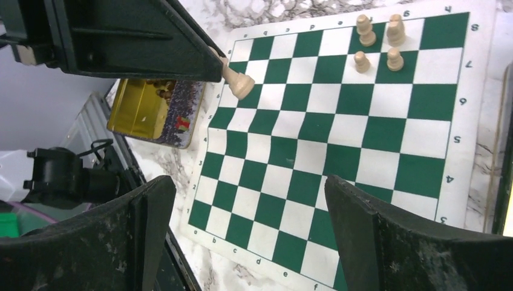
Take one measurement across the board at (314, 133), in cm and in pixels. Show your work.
True span ≈ 33.0 cm
Opposite edges: (207, 117), (473, 157)
Apparent span = √((473 - 207)² + (157 - 117)²) = 269 px
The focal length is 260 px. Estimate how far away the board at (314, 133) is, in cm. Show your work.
Distance = focal length · true span / apparent span = 260 · 33.0 / 269 = 31.9 cm
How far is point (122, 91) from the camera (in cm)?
49.4
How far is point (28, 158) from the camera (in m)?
0.377
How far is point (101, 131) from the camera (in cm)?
59.2
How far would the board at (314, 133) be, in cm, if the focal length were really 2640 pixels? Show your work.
Distance = focal length · true span / apparent span = 2640 · 33.0 / 269 = 323.9 cm
